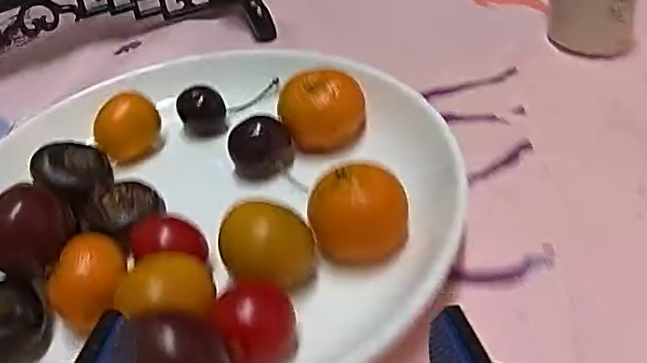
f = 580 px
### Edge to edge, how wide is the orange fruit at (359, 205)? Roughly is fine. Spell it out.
thirty-nine millimetres

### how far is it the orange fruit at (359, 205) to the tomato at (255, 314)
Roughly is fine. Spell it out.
fifty-nine millimetres

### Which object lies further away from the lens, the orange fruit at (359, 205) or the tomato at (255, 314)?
the orange fruit

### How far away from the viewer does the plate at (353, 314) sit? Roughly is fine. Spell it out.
two hundred thirteen millimetres

